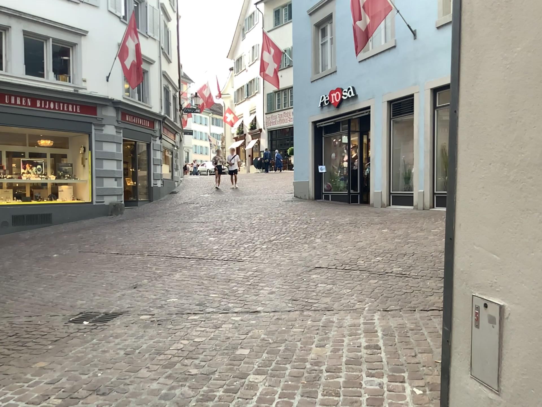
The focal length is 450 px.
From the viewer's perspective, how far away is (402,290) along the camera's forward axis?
4484mm

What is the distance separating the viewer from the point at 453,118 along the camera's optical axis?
168 cm

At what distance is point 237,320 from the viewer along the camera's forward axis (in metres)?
3.97

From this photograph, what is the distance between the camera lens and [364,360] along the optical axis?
288 cm

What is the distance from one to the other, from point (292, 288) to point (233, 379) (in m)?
2.30

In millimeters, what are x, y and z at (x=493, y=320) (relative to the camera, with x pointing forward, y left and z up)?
(1501, -758, -388)

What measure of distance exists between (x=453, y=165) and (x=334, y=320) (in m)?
2.32

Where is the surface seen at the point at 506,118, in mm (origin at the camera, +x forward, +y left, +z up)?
(1461, -779, 276)

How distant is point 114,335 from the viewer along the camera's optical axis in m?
3.75

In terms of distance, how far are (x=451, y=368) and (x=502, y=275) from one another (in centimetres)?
46

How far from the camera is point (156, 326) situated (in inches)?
155

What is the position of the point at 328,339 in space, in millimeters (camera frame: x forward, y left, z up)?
(3299, -453, -994)

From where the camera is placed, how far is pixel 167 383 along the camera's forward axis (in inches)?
106

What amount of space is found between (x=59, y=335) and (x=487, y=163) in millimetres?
3616

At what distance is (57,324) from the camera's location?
13.7ft

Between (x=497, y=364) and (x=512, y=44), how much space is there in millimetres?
1042

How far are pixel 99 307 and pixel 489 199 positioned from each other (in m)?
4.25

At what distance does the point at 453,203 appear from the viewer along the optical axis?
1.71 metres
